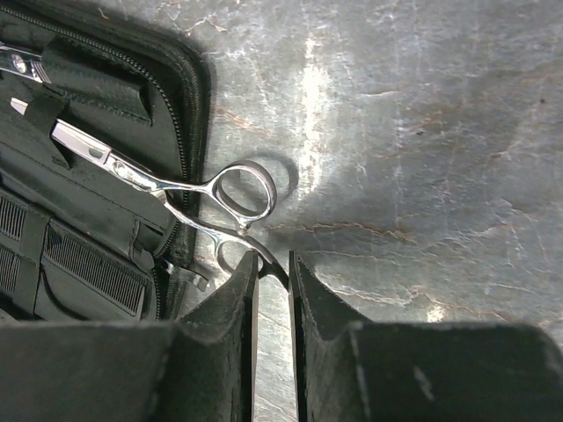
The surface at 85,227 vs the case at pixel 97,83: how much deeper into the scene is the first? roughly 57mm
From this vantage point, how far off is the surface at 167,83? roughly 130mm
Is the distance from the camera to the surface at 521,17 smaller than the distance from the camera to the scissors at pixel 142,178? yes
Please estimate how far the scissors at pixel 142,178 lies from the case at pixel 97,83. roughly 43mm
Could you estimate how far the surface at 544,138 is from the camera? roughly 93mm
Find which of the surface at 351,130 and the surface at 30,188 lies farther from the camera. the surface at 30,188
